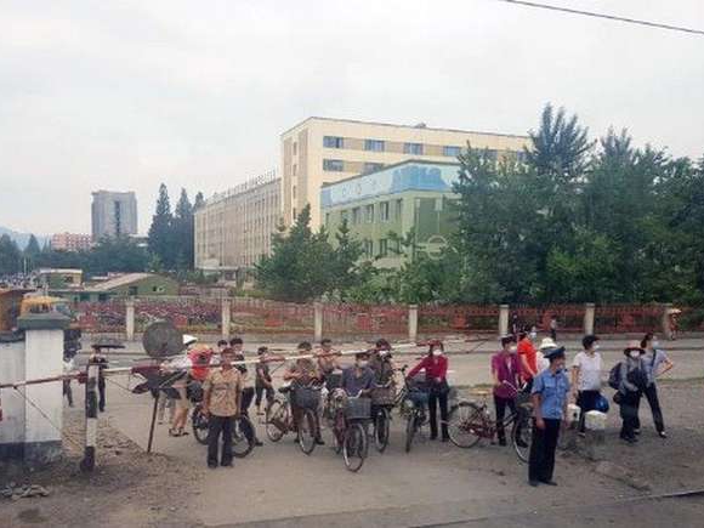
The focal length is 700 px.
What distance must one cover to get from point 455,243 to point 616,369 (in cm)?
2146

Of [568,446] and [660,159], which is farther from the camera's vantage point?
[660,159]

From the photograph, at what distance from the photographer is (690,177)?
18.2m

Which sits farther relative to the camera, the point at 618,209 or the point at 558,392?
the point at 618,209

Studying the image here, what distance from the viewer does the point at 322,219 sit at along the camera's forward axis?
208 feet

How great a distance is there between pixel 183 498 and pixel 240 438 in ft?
7.94

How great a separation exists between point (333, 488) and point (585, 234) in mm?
23256

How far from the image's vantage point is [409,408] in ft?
34.9

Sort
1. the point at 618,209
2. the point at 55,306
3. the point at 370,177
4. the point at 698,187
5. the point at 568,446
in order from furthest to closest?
the point at 370,177 > the point at 618,209 > the point at 55,306 > the point at 698,187 > the point at 568,446

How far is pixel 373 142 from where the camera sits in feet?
244

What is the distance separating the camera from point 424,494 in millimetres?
8289

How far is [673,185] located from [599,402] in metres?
23.2

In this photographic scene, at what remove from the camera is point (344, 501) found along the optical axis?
26.2 ft

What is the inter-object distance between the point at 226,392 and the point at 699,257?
45.3 ft

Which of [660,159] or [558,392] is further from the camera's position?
[660,159]

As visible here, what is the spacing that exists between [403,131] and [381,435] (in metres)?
67.1

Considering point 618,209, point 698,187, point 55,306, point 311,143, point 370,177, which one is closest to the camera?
point 698,187

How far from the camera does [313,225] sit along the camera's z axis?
243 feet

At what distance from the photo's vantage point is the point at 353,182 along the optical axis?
179 ft

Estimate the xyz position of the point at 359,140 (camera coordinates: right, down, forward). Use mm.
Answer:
(831, -13096, 73635)

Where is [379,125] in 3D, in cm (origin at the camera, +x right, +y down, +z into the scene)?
(292, -1481, 7453)

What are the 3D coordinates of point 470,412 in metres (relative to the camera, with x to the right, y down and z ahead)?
(1.83, 2.29, 10.80)

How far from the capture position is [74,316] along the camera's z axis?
27.8 meters
